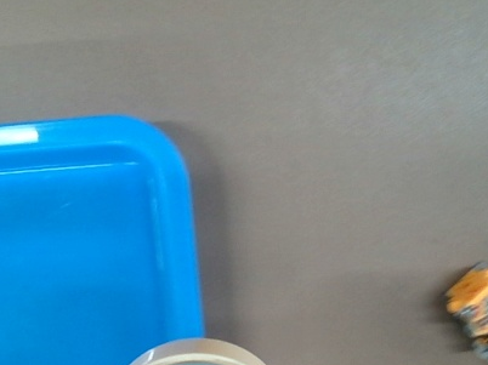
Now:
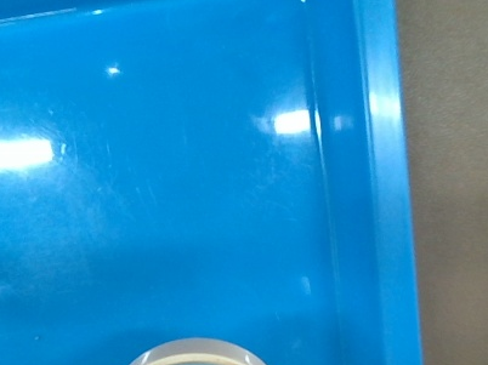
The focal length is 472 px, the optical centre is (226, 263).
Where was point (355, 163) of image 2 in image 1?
[173, 295]
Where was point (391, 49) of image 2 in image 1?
[189, 232]
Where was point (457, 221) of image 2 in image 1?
[259, 323]
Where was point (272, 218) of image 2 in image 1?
[130, 316]
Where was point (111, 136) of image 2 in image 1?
[19, 255]
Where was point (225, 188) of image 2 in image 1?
[97, 294]
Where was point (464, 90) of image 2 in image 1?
[264, 238]
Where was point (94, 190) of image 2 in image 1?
[8, 290]
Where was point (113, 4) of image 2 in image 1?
[18, 168]
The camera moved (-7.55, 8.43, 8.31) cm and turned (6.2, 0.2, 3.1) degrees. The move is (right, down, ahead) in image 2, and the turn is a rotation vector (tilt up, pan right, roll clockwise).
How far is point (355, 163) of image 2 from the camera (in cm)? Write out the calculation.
Match in image 1: (173, 295)
Lens distortion: small
With the camera's turn undone = (173, 295) rotated by (-6.2, -0.2, -3.1) degrees = (174, 350)
Parallax in y = 350 - 163 = 187 px
Pixels from centre = 350 - 263 = 87 px
Depth = (focal length · move down - pixels from centre · move ahead) / parallax = (472 · 8.43 - 87 · 8.31) / 187 = (3978.96 - 722.97) / 187 = 3255.99 / 187 = 17.4 cm
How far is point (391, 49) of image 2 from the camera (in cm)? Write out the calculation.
Match in image 1: (189, 232)
Lens distortion: small
With the camera's turn undone = (189, 232) rotated by (-6.2, -0.2, -3.1) degrees = (187, 285)
Parallax in y = 285 - 49 = 236 px
Pixels from centre = 285 - 263 = 22 px
Depth = (focal length · move down - pixels from centre · move ahead) / parallax = (472 · 8.43 - 22 · 8.31) / 236 = (3978.96 - 182.82) / 236 = 3796.14 / 236 = 16.1 cm
